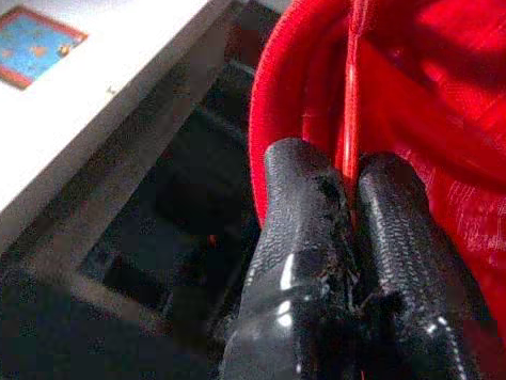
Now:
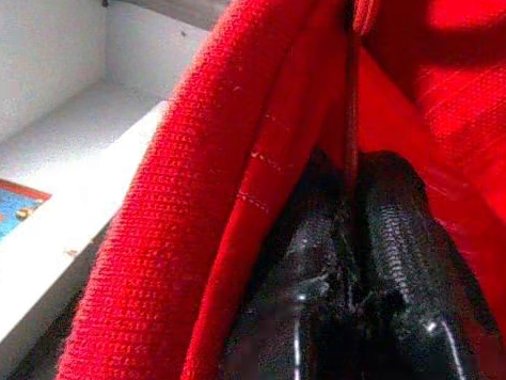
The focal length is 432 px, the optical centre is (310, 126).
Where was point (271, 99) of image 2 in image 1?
moved
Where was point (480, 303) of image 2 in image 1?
on the gripper
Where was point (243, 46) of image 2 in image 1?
moved
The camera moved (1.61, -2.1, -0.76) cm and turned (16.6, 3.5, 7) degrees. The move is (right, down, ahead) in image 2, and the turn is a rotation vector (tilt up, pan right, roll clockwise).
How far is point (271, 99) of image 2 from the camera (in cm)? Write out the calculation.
Match in image 1: it moved, so can't triangulate
Estimated depth ≈ 7.7 cm
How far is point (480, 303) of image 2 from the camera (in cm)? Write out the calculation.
Match in image 1: it moves with the camera, so can't triangulate
Estimated depth ≈ 5.9 cm
